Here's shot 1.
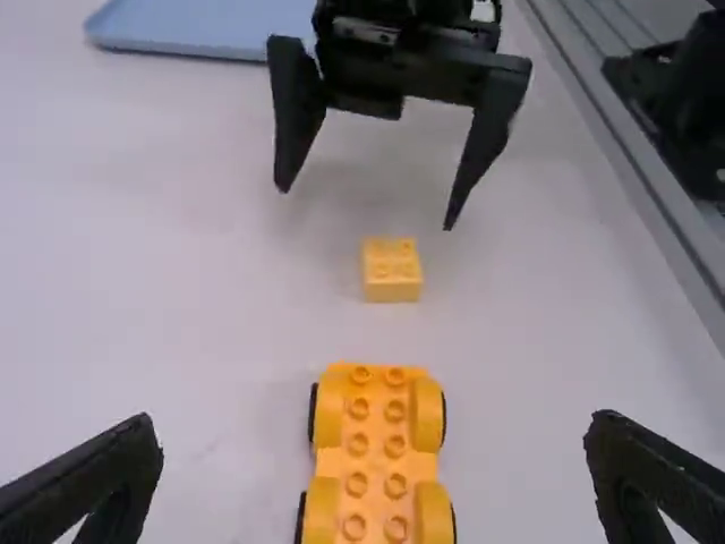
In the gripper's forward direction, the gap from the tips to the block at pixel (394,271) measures 161 mm.
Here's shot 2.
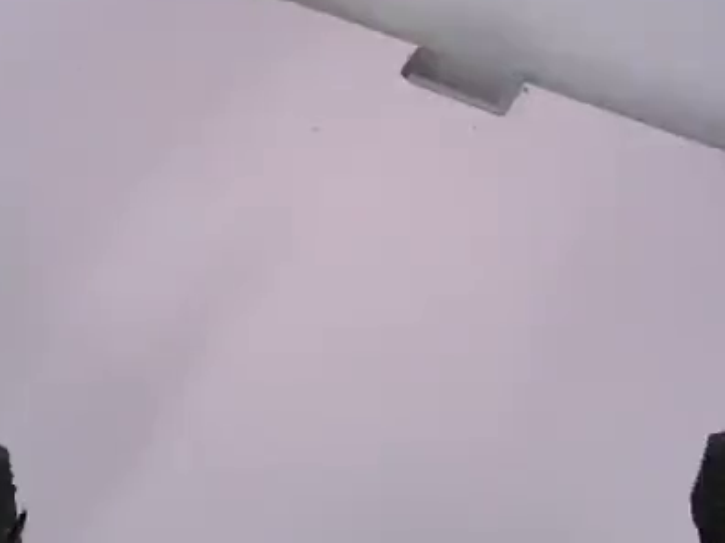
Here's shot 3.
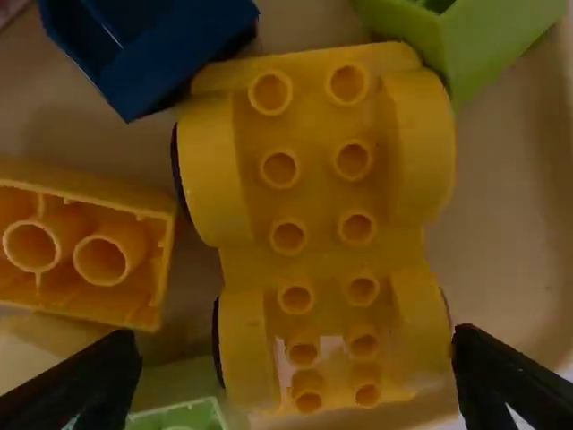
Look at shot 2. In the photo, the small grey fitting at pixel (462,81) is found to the right of the gripper.
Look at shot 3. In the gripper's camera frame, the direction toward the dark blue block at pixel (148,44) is up.
